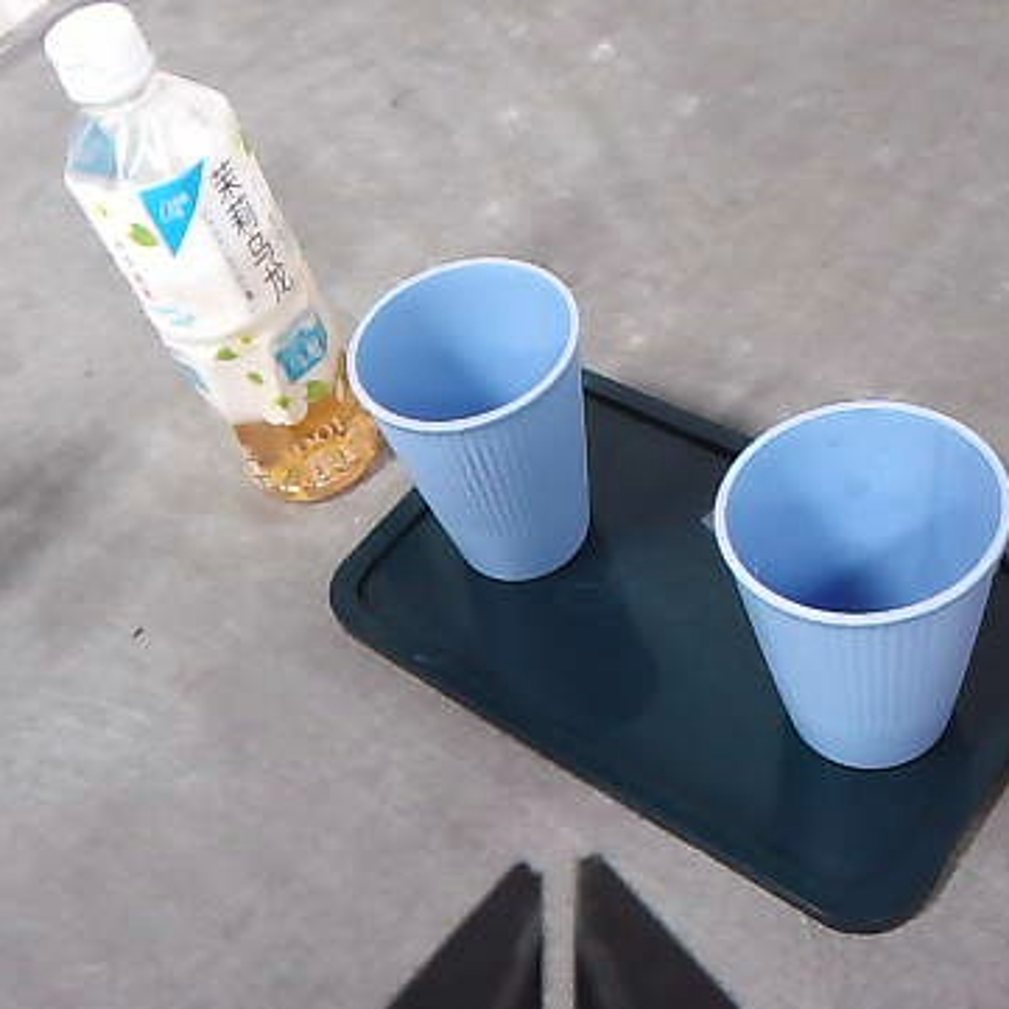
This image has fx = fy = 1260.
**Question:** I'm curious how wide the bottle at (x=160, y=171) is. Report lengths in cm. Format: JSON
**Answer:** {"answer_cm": 6.1}

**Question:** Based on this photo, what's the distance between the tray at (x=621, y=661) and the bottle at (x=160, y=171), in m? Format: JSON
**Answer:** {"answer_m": 0.235}

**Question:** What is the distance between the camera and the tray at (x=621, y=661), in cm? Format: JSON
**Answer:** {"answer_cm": 47.7}

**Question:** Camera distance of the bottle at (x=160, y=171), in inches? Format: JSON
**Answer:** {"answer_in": 16.6}

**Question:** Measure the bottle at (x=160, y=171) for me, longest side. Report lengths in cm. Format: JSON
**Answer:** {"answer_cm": 20.8}

